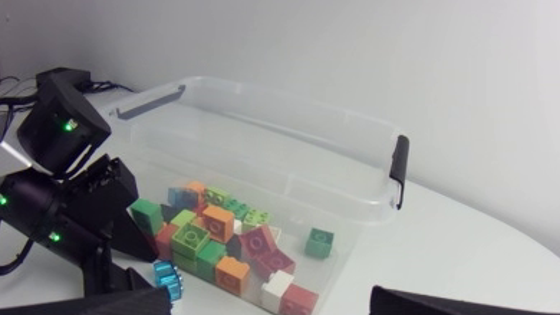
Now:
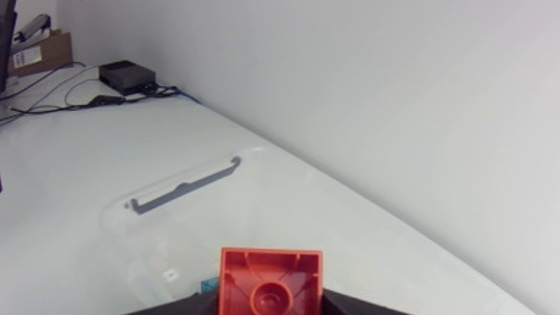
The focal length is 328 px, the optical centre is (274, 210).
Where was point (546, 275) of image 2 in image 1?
[457, 167]
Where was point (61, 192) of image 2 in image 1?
hidden
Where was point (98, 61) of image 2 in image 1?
[30, 73]
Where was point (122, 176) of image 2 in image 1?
hidden
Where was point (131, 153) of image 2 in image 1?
hidden
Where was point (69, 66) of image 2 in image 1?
[1, 84]
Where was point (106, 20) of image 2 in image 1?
[35, 35]
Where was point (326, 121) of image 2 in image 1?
[246, 81]
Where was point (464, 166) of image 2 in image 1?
[364, 91]
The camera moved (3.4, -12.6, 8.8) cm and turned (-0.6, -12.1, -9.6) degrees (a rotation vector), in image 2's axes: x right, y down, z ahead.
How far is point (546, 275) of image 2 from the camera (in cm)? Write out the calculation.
In image 1: (457, 167)
Lens distortion: too large to triangulate
Estimated depth ≈ 39.5 cm
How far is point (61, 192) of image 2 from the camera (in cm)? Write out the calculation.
In image 1: hidden, so can't triangulate
Estimated depth ≈ 49.7 cm
